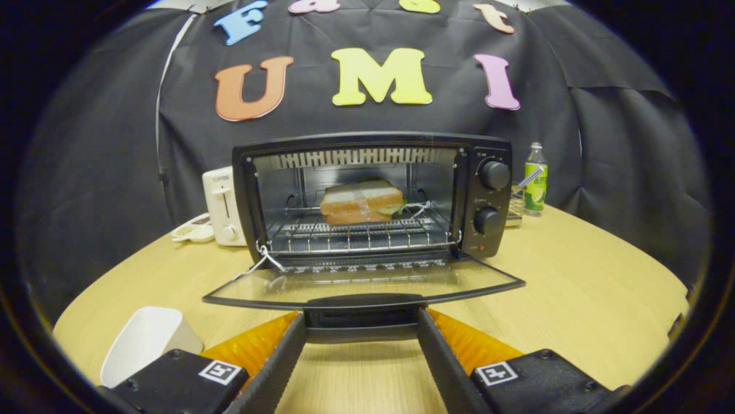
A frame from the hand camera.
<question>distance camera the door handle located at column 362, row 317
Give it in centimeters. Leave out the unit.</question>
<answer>13.8</answer>
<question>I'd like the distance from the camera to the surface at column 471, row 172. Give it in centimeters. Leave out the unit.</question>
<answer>25.3</answer>
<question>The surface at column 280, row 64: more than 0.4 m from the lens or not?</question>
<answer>yes</answer>
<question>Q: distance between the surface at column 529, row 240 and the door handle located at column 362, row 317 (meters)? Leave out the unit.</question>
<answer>0.402</answer>
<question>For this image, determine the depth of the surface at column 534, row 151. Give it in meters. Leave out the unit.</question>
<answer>0.484</answer>
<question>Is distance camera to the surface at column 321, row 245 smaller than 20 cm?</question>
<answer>no</answer>
